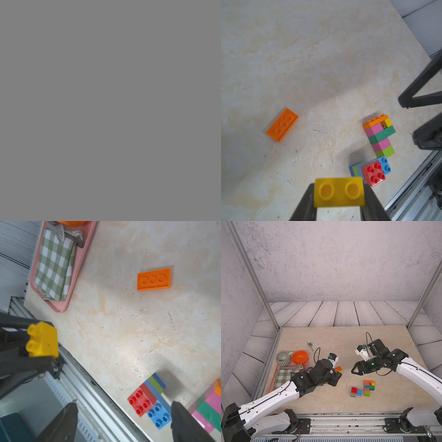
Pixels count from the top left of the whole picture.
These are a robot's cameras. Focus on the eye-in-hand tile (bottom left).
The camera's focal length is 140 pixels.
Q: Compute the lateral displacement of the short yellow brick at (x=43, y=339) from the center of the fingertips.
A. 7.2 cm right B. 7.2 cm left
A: B
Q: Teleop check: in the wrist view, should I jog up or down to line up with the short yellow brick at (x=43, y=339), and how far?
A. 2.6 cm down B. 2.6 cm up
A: B
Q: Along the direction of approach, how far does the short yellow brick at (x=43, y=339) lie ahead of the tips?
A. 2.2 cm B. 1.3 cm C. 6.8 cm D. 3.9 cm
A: D
